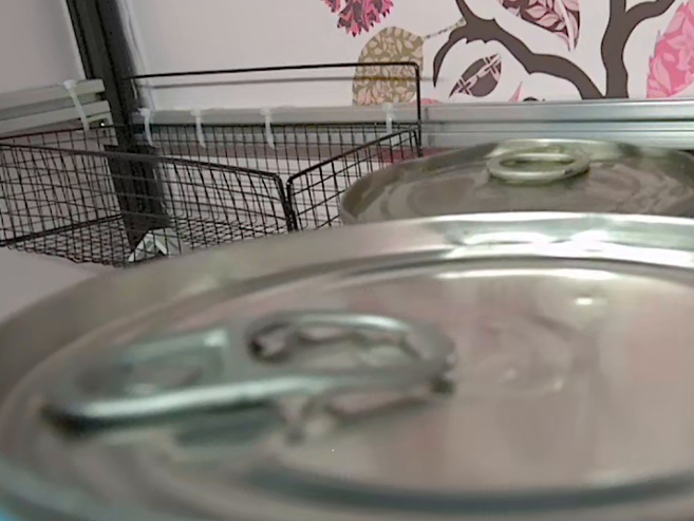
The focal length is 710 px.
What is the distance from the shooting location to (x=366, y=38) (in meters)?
0.603

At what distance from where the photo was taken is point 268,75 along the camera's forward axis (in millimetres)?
678

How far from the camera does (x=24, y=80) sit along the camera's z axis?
744mm

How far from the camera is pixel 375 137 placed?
0.597 m

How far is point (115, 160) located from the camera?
786mm

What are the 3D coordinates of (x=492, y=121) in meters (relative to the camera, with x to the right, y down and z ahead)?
(0.114, -0.100, 0.535)

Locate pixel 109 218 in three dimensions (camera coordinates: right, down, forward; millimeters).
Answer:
(-222, -39, 784)

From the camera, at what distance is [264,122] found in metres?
0.668

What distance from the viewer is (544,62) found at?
51.0cm

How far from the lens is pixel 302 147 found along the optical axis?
64.9 cm

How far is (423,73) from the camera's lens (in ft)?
1.905
